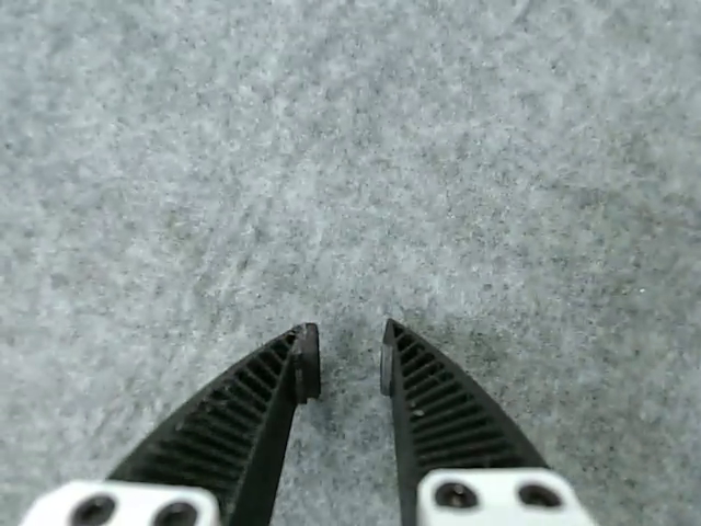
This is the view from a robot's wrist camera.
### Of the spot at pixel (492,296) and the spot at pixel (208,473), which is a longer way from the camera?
the spot at pixel (492,296)

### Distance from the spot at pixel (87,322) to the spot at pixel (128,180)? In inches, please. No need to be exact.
2 inches

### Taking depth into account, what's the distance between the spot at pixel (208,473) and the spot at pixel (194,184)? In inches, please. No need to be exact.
4 inches

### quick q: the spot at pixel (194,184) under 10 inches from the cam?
yep

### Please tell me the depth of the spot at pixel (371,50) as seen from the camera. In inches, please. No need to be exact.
6 inches

